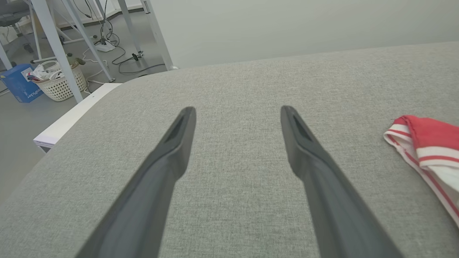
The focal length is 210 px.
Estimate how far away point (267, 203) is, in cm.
18.2
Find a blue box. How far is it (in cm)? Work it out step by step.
Pixel: (20, 84)
Edge pixels: (12, 67), (32, 101)
Size in the image = √((32 − 12)² + (101 − 67)²) = 39 px
Physical size ≈ 23.0 cm
Distance = focal length × physical size ÷ size in the image = 210 × 23.0 ÷ 39 = 123.8 cm
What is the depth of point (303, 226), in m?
0.163
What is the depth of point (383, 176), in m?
0.179
